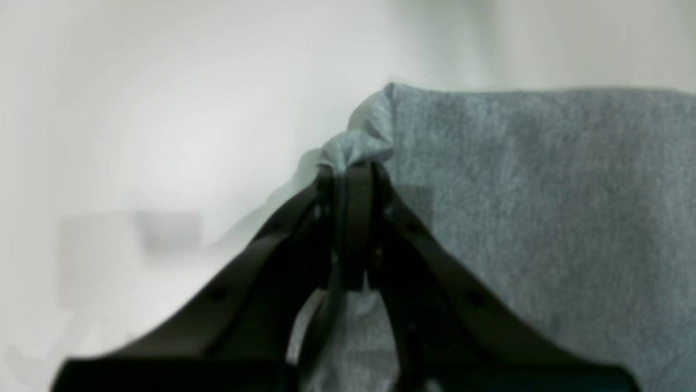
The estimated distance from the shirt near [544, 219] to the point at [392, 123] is 9 centimeters.
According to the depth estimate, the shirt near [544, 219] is 14 centimeters from the camera.
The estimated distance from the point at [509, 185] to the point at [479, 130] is 3 centimeters.
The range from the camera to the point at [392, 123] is 14 centimeters.
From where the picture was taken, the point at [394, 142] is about 13 centimeters away.
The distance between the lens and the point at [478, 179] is 14 centimeters.
